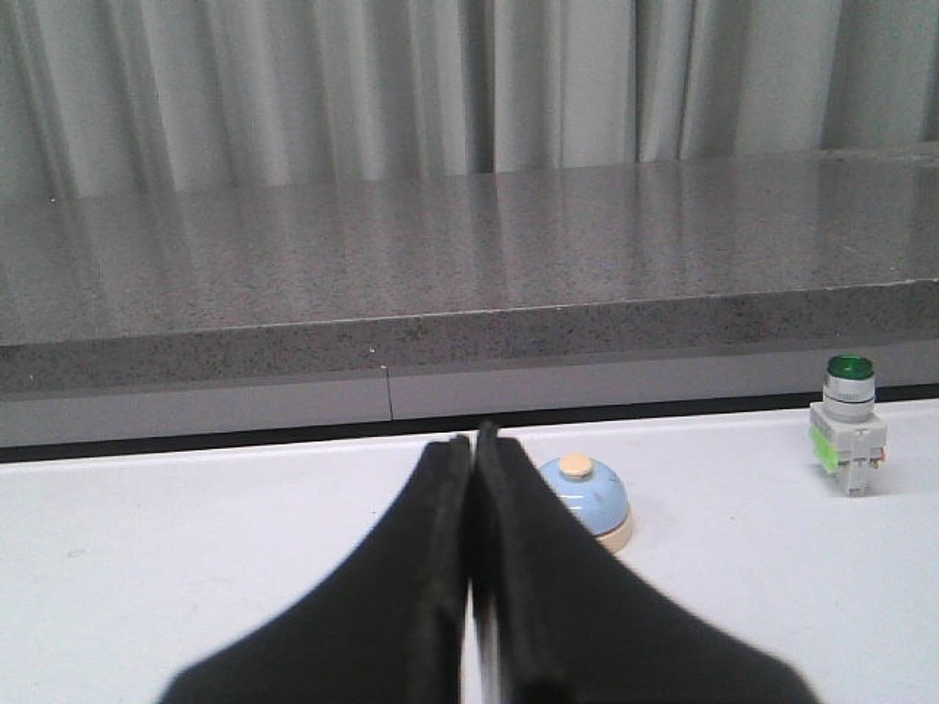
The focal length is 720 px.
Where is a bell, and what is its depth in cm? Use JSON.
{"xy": [586, 500], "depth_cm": 40.3}
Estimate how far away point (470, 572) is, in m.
0.103
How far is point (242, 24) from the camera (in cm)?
103.8
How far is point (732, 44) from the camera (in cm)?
110.0
